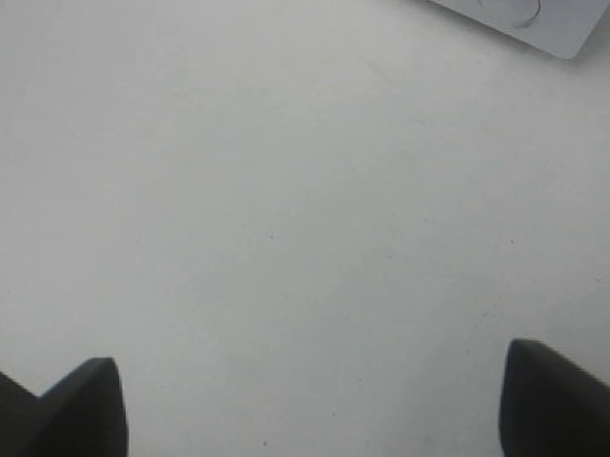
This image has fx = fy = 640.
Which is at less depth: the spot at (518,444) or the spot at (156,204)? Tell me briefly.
The spot at (518,444).
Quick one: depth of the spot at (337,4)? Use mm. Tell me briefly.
About 405 mm.
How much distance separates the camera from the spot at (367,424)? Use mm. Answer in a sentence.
That's 333 mm.
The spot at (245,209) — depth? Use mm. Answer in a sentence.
The spot at (245,209) sits about 369 mm away.
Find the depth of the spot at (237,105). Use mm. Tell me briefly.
Maybe 388 mm.
